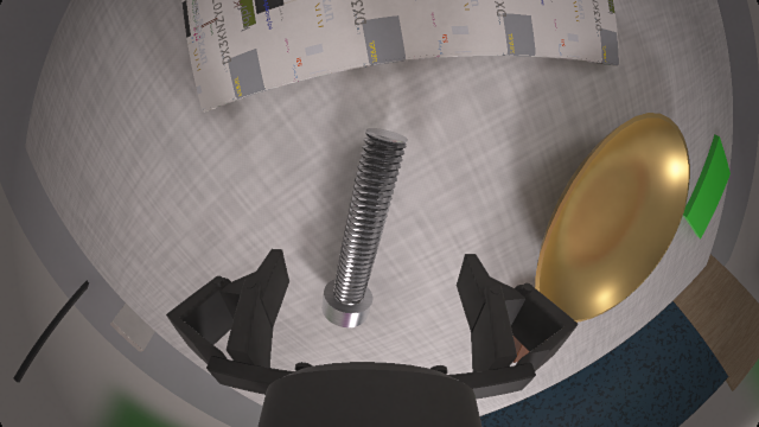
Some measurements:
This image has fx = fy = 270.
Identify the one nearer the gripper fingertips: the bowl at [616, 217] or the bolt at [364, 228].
bolt
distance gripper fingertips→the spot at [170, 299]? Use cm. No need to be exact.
21
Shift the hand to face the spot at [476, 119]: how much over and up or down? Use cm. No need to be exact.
right 5; up 6
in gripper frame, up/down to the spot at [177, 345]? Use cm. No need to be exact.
down 17
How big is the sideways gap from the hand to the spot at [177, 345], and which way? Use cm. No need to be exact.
left 24
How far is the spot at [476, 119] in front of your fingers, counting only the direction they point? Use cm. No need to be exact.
4
